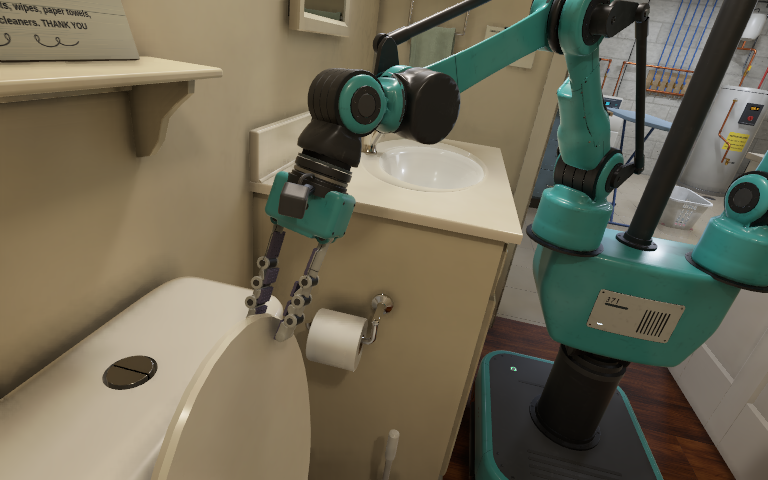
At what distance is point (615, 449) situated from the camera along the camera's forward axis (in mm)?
1141

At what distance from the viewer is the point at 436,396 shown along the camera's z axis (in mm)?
958

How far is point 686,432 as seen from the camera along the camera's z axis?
5.088ft

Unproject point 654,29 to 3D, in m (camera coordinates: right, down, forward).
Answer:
(3.254, -2.532, 4.998)

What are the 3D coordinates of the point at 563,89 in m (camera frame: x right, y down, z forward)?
(0.319, -0.267, 0.737)

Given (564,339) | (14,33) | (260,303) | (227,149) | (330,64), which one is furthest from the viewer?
(330,64)

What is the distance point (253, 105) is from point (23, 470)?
0.624 metres

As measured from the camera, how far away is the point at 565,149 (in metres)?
0.812

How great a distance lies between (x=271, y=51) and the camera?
803 millimetres

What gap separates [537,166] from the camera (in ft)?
5.389

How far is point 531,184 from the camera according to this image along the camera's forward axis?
5.496ft

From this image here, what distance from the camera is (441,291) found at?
846 mm

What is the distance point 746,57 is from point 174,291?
6712 millimetres

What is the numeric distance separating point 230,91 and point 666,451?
176.8cm

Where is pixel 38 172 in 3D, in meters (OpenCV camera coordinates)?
(-0.332, -0.065, 0.399)

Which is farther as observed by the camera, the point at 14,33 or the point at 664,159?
the point at 664,159

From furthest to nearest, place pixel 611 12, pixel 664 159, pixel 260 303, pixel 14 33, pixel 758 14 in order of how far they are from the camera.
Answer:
pixel 758 14 > pixel 664 159 > pixel 611 12 > pixel 260 303 > pixel 14 33

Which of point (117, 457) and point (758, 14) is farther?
point (758, 14)

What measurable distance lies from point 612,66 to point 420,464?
225.55 inches

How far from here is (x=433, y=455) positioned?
103.6cm

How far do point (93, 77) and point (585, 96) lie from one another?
696 millimetres

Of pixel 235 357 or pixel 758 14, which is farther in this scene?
pixel 758 14

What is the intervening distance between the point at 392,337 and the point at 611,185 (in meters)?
0.556
